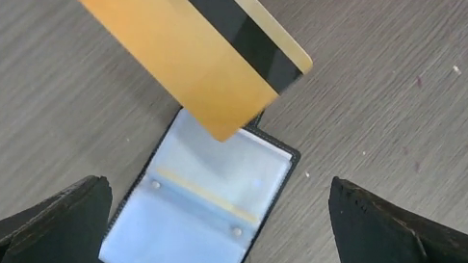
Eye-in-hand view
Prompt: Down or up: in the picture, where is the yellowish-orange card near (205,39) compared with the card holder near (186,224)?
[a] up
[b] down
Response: a

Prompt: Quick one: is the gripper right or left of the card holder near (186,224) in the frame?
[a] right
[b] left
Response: a

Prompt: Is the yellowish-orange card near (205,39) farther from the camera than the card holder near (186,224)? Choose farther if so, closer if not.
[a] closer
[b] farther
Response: a

